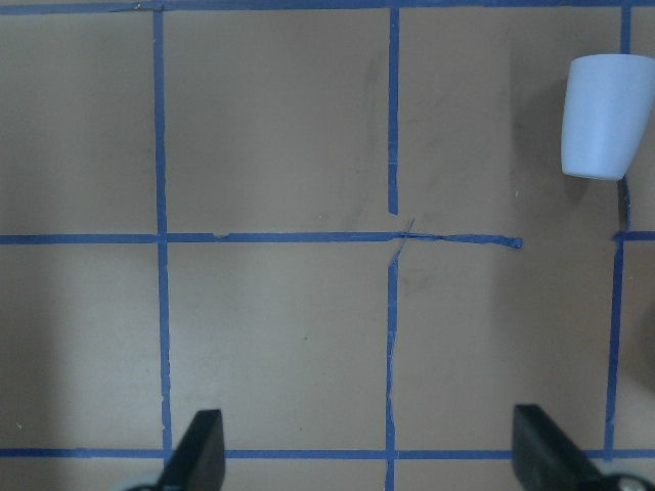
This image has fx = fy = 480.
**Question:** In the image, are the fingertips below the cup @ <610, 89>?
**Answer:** Yes.

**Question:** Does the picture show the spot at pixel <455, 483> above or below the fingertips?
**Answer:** In the picture, the spot at pixel <455, 483> is below the fingertips.

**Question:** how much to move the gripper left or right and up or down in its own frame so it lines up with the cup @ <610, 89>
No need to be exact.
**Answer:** Move the gripper 0.24 metres to the right and 0.17 metres up.

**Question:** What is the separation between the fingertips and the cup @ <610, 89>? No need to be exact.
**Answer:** My estimate: 0.40 metres.

